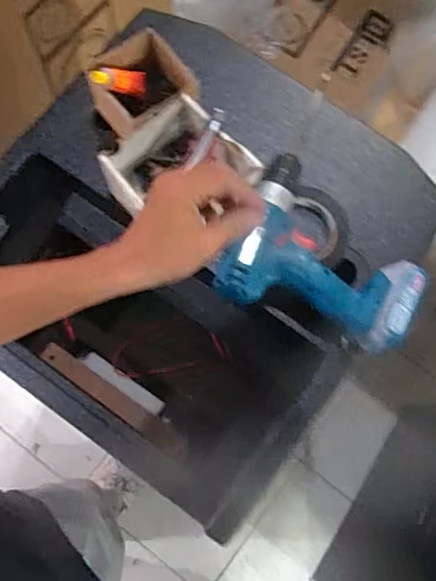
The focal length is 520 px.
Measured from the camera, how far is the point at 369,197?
67.2 centimetres

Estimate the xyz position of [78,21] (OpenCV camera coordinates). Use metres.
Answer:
(-0.267, -0.515, 1.040)

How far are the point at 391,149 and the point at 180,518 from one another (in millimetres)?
1008

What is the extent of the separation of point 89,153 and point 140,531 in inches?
38.58

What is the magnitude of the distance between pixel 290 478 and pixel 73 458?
21.49 inches

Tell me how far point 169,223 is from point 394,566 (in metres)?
1.09

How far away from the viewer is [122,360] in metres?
0.83

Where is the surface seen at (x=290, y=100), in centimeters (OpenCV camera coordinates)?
(9.2, -24.2, 68.5)

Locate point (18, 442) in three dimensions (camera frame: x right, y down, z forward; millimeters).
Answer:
(-503, 384, 1298)

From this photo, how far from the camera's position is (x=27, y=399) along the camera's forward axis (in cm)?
135.0

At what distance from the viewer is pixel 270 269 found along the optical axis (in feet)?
1.93

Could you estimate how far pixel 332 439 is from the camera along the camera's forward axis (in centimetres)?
136.7

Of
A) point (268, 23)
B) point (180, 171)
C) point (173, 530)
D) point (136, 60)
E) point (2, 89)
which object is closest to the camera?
point (180, 171)

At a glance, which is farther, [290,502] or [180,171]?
[290,502]

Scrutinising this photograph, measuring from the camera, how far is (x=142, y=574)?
3.973 ft

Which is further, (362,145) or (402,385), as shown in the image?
(402,385)

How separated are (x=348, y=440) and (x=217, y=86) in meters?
0.99

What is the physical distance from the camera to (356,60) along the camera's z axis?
160.9cm

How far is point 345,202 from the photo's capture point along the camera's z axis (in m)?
0.67

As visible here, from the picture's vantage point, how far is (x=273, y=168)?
0.62 metres

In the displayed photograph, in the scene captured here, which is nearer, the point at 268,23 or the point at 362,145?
the point at 362,145

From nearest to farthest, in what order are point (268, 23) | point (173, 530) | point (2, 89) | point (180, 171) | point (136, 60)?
1. point (180, 171)
2. point (136, 60)
3. point (2, 89)
4. point (173, 530)
5. point (268, 23)

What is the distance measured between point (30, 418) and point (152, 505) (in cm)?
38.5
